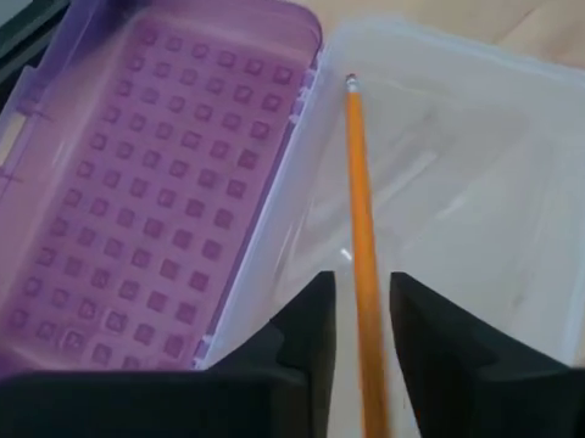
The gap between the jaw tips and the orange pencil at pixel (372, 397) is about 31 millimetres.
